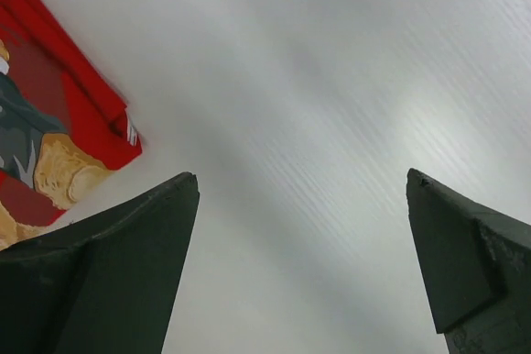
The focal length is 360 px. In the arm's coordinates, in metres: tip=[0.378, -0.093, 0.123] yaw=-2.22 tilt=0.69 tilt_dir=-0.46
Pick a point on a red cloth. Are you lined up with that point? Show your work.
Red cloth: pixel (53, 76)
Where the gripper would land, going straight down: (325, 132)
Gap right in the picture ≈ -0.190 m
Gap up in the picture ≈ 0.040 m
Picture right, in the arm's axes = (cos(yaw), sin(yaw)) = (cos(-2.22), sin(-2.22)) = (-0.605, -0.797)
Picture up, in the arm's axes = (-sin(yaw), cos(yaw)) = (0.797, -0.605)
Move = gap right × picture right + gap up × picture up = -0.190 × (-0.605, -0.797) + 0.040 × (0.797, -0.605) = (0.147, 0.127) m
New position = tip + move = (0.378, -0.093) + (0.147, 0.127) = (0.525, 0.034) m
Distance to move = √(0.147² + 0.127²) = 0.194 m
Lined up (within 0.02 m)? 0.194 ≥ 0.02, so no
